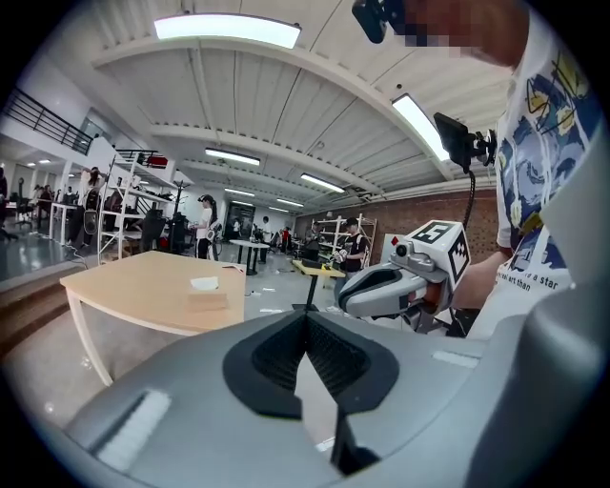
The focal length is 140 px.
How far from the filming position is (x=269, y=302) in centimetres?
218.6

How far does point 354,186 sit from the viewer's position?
13.114ft

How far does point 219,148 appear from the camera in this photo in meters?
2.759

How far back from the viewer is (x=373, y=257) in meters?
3.765

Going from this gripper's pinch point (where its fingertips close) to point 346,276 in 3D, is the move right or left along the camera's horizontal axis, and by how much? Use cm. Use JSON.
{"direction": "right", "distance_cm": 61.5}

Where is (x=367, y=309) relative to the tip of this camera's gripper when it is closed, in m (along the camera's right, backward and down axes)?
(0.061, -0.030, 0.021)

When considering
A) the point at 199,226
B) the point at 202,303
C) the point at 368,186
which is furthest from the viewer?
the point at 368,186

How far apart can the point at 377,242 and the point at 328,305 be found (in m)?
2.329

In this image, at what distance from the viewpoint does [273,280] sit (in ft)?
10.636

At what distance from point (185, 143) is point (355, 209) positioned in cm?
527.7

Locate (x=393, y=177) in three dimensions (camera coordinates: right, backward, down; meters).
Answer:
(2.141, -2.934, -1.512)

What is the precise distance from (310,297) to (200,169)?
5222mm

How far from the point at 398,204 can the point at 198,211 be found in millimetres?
6825

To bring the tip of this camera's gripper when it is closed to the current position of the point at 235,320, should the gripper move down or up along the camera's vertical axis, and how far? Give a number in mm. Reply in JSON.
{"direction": "down", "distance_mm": 273}

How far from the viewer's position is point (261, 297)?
7.569ft

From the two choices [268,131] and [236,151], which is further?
[236,151]

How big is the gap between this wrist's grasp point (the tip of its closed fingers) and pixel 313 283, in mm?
2066

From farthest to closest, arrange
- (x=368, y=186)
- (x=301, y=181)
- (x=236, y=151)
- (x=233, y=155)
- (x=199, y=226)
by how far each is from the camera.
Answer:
(x=301, y=181)
(x=368, y=186)
(x=236, y=151)
(x=233, y=155)
(x=199, y=226)

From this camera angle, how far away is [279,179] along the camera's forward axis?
15.077 ft

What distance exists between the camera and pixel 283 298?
2.425 meters

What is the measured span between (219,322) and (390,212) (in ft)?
13.465

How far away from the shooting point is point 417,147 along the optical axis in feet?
5.596

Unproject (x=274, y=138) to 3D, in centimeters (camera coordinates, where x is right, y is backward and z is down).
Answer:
(-54.1, -239.0, -197.0)

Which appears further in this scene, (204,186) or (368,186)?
(204,186)

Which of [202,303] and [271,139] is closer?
[202,303]

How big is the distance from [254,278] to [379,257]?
3.197 meters

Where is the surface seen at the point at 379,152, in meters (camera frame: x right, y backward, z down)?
(1.388, -2.180, -1.619)
